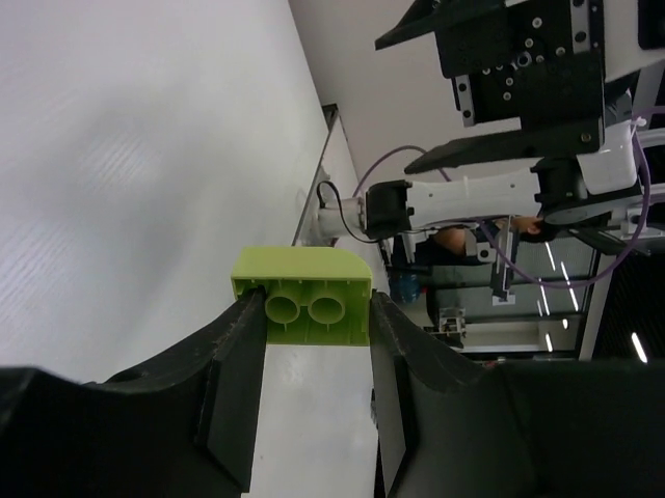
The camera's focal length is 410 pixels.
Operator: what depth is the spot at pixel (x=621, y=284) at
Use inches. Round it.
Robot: It's 152in away.
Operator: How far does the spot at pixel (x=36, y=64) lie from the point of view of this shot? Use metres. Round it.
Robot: Looks like 0.25m.
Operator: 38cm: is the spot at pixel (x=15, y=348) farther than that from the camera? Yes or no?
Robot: no
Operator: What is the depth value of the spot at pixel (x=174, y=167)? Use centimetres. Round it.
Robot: Roughly 37cm from the viewpoint.
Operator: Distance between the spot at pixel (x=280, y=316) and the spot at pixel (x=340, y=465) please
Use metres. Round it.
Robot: I get 0.67m.
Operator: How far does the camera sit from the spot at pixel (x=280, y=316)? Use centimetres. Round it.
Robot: Maybe 14cm.
